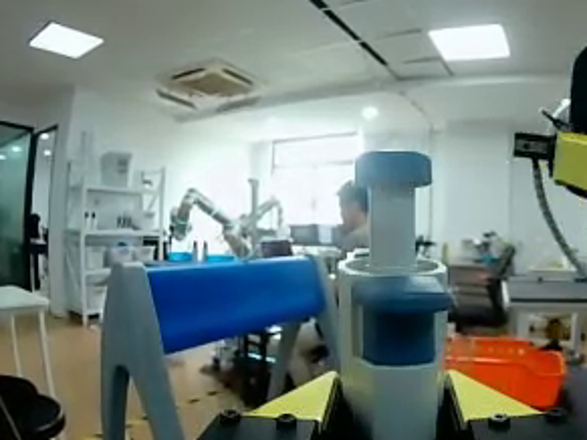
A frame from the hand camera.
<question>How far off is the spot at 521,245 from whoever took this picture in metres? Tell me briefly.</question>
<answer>Around 4.75 m.</answer>
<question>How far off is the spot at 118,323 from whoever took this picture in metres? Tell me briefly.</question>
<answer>Around 0.30 m.</answer>
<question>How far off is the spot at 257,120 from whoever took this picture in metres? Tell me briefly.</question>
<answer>Around 5.65 m.</answer>
